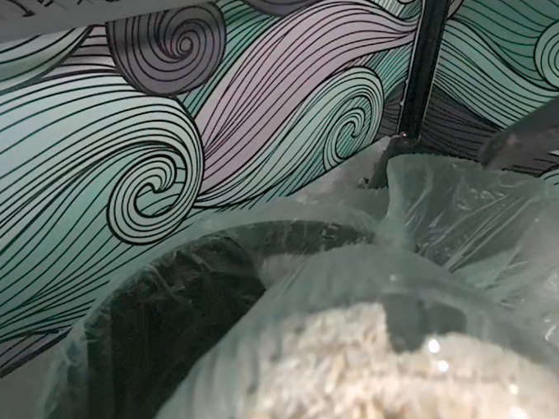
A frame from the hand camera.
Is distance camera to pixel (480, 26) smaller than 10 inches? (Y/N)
N
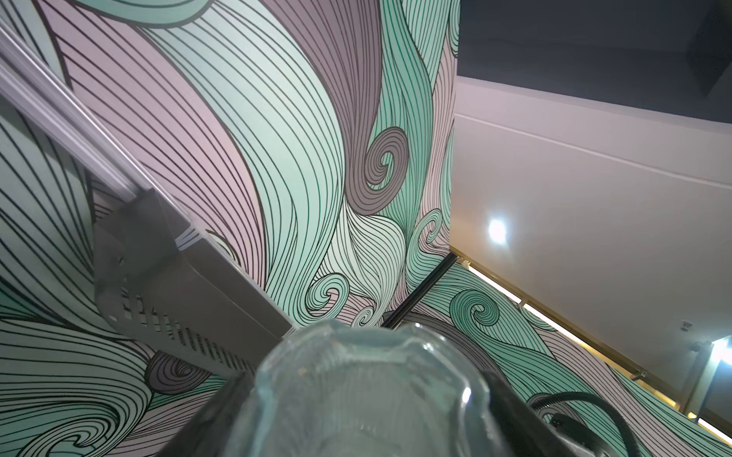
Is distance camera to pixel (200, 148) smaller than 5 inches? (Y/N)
N
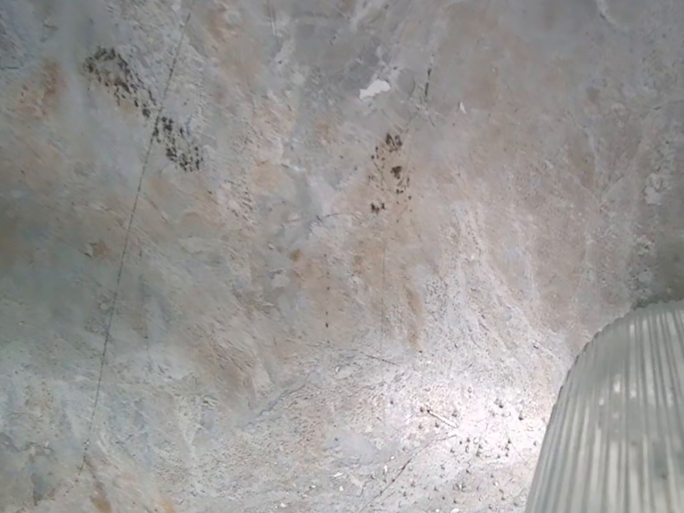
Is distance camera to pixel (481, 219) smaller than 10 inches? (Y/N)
Y
